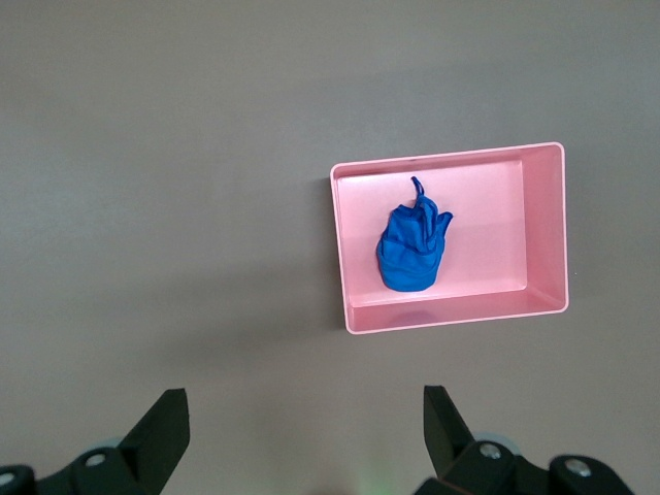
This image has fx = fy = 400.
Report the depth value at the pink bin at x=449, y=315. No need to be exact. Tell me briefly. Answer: Approximately 60 cm.
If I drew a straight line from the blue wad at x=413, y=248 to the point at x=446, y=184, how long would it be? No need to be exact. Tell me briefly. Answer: 12 cm or so.
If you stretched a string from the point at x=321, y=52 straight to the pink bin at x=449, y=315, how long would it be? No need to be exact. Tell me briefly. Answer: 44 cm
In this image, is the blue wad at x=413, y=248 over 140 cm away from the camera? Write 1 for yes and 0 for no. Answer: 0
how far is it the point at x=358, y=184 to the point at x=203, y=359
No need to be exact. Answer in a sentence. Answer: It comes to 39 cm.
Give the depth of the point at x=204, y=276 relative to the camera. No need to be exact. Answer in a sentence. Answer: The point at x=204, y=276 sits about 65 cm away.
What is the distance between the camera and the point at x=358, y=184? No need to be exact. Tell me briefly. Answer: Estimated at 64 cm.
